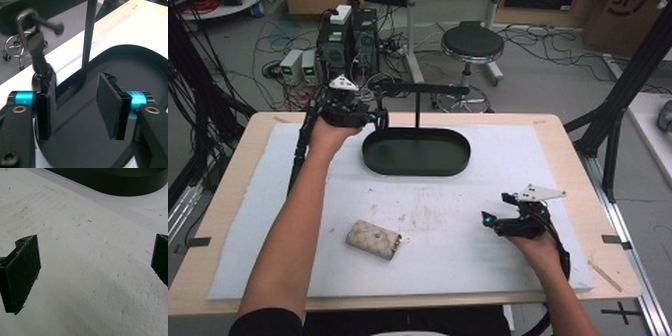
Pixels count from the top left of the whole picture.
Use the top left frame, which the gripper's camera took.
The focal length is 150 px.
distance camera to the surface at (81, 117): 26.2 centimeters
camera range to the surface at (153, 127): 6.5 centimeters
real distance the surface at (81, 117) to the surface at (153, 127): 20.3 centimeters
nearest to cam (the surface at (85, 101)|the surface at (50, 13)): The surface at (50, 13)
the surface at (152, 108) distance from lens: 8.0 centimeters
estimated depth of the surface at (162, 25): 46.3 centimeters
